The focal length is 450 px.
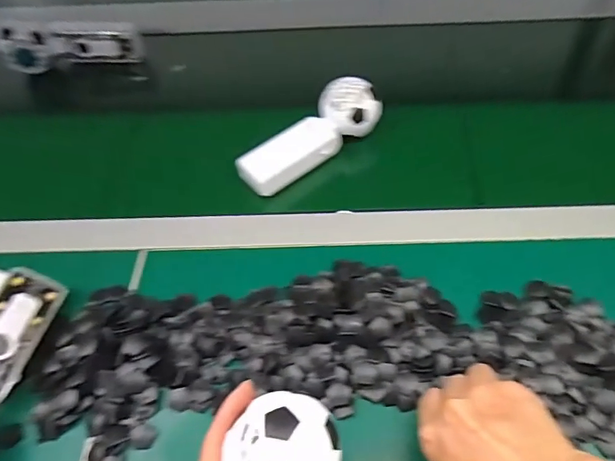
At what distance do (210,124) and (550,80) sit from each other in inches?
36.88

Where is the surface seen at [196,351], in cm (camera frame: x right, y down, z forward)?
(-9.2, 10.2, 38.3)

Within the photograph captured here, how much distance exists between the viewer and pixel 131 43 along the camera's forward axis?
66.3 cm

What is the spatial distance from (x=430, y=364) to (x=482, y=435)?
112 mm

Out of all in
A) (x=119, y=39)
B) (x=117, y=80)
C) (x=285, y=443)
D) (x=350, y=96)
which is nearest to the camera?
(x=285, y=443)

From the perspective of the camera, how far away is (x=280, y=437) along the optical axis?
22.5 cm

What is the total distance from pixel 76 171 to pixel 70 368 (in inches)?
12.95

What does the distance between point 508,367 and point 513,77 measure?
1146 millimetres

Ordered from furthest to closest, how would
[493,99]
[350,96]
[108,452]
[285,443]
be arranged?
[493,99]
[350,96]
[108,452]
[285,443]

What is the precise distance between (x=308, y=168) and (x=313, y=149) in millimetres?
22

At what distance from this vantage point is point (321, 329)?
1.226 ft

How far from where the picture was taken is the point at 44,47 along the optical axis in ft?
2.132

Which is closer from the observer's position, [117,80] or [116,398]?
[116,398]

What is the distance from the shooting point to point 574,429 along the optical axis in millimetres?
312

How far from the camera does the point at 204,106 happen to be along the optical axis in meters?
0.784

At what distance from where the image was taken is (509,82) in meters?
1.274

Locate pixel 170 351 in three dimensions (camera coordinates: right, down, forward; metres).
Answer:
(-0.113, 0.102, 0.385)

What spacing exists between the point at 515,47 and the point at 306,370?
1.202 m

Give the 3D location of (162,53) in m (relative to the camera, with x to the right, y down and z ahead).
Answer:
(-0.212, -0.260, 0.719)

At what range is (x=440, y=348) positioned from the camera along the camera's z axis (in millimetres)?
357

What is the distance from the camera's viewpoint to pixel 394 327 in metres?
0.372

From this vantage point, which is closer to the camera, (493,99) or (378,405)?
(378,405)

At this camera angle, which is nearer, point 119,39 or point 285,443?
point 285,443
